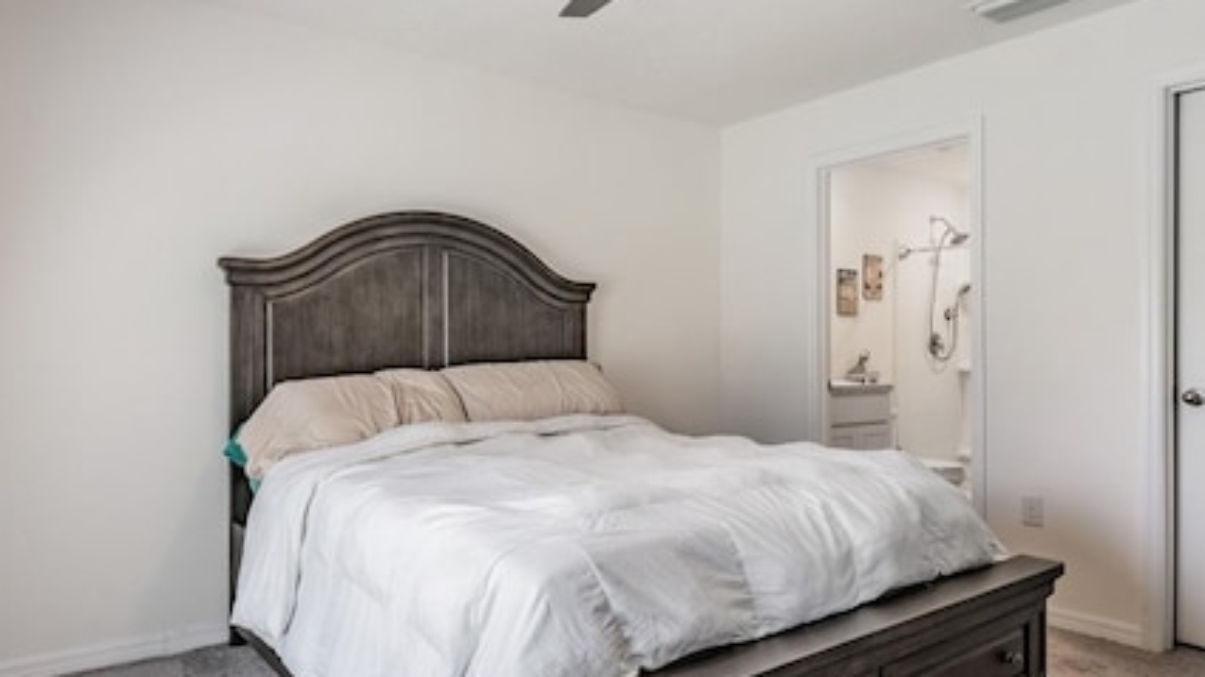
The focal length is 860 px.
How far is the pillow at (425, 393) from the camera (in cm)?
325.2
